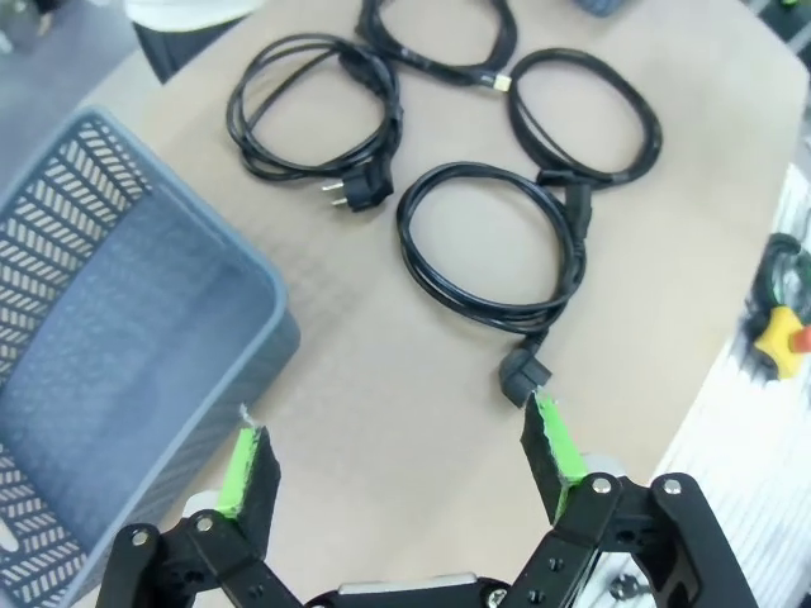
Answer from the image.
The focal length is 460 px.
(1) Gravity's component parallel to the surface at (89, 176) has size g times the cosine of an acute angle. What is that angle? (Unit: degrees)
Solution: approximately 1°
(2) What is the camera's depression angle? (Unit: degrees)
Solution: approximately 78°
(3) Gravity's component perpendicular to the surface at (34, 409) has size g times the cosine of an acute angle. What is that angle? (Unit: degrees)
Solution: approximately 0°
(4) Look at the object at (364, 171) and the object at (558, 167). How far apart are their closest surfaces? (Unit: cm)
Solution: approximately 10.0 centimeters
